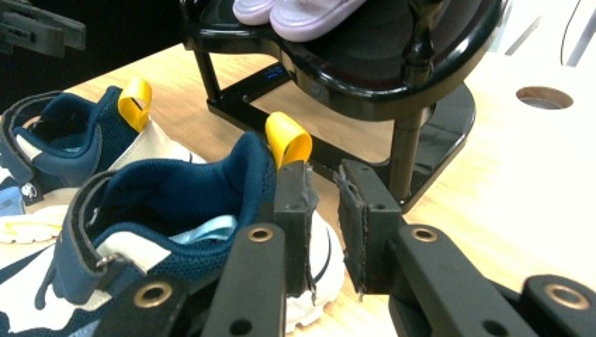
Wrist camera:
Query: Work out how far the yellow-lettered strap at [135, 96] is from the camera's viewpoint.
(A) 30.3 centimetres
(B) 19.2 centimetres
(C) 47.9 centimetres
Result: B
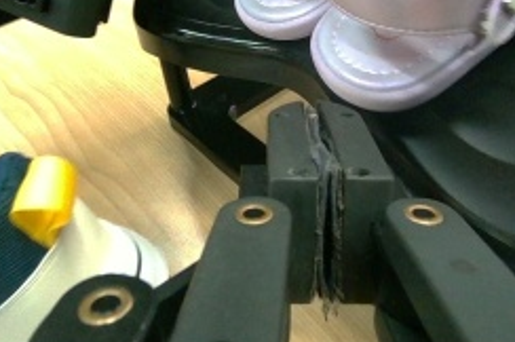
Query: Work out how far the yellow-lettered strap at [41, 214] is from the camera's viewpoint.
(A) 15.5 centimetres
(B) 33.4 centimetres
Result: A
